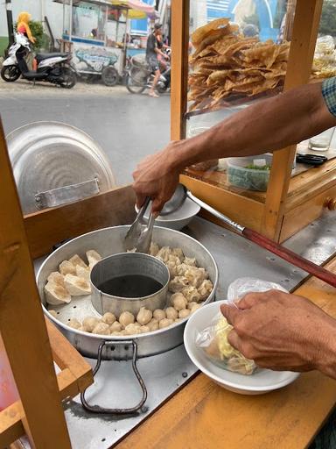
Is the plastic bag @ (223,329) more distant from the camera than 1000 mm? No
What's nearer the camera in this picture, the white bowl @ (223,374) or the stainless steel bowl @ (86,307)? The nearer one is the white bowl.
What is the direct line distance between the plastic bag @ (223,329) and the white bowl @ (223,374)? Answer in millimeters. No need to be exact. They're about 80 mm apart.
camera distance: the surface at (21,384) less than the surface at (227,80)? Yes
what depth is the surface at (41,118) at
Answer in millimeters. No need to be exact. Looks like 1153 mm.
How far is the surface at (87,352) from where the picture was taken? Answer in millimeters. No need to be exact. Approximately 838 mm.
